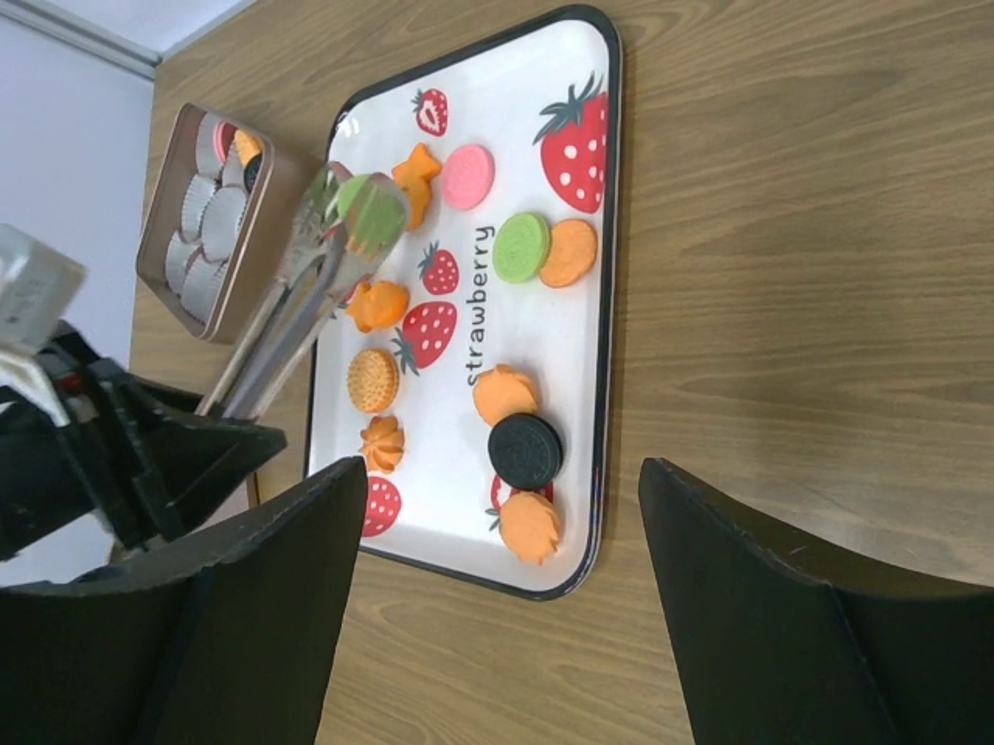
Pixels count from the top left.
1. After img = np.fliplr(img), which side of the round orange biscuit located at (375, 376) is the black cookie located at (525, 446) on, left or right?
left
2. Placing cropped thumbnails of the black cookie located at (525, 446) and the round orange biscuit side by side in their original left-to-right order, which would be at the left end, the black cookie located at (525, 446) or the round orange biscuit?
the round orange biscuit
